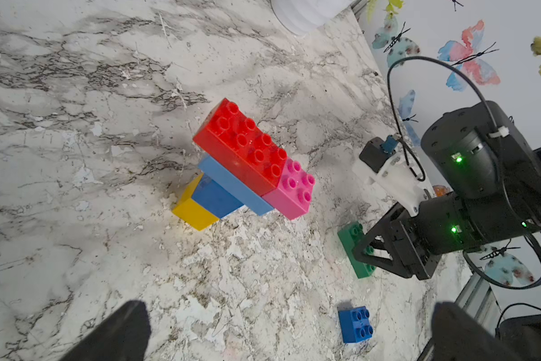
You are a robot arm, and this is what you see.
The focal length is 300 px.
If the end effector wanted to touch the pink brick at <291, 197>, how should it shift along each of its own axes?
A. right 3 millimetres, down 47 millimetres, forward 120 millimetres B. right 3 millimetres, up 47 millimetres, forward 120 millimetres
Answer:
A. right 3 millimetres, down 47 millimetres, forward 120 millimetres
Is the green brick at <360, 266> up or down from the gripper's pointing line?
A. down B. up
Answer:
A. down
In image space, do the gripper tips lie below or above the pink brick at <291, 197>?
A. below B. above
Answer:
A. below
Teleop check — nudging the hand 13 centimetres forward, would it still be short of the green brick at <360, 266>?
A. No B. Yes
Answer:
B. Yes
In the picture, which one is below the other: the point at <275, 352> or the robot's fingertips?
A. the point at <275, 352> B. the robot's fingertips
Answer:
A. the point at <275, 352>
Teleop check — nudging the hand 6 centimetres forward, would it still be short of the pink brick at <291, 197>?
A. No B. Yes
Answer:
B. Yes
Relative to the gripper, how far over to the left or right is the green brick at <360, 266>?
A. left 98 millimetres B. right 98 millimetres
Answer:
B. right 98 millimetres
